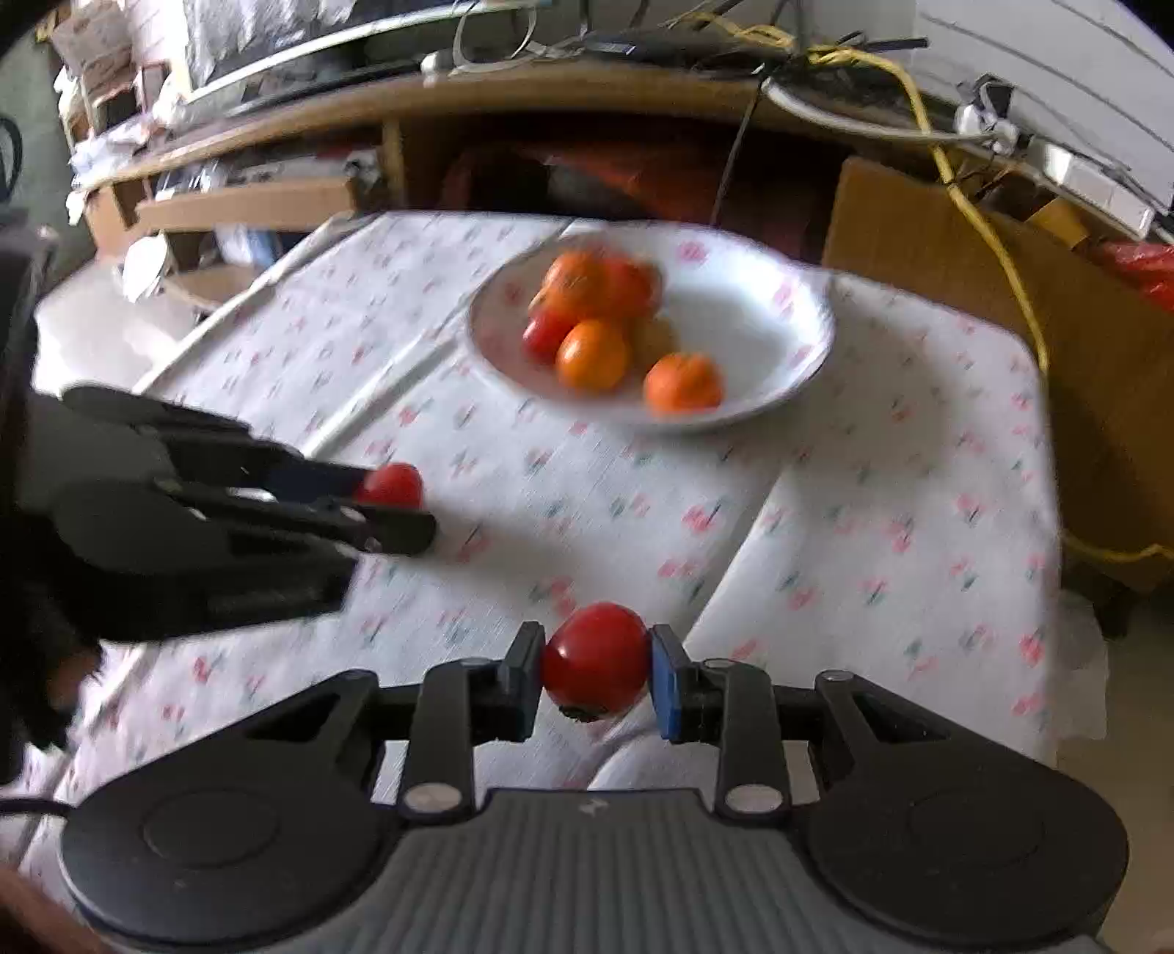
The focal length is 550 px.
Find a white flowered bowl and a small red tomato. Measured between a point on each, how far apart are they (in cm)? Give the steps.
White flowered bowl: pixel (739, 303), depth ≈ 28.5 cm
Small red tomato: pixel (596, 664), depth ≈ 12.7 cm
Offset in the image plane ≈ 17.3 cm
Depth offset = 28.5 - 12.7 = 15.8 cm
Total distance = √(offset in the image plane² + depth offset²) = √(17.3² + 15.8²) = 23.4 cm
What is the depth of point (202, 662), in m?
0.180
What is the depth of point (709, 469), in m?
0.227
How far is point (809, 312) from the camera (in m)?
0.249
